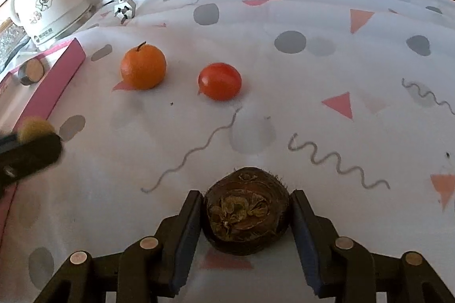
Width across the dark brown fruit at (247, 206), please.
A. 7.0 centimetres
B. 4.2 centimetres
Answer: B
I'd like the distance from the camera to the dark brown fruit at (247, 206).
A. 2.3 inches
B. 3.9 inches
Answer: B
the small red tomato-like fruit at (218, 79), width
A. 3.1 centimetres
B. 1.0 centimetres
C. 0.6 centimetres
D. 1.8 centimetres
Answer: A
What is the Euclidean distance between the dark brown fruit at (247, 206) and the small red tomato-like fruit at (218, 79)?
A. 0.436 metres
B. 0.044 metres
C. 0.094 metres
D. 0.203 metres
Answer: C
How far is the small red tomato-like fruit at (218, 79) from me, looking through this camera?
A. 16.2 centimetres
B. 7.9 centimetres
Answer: A
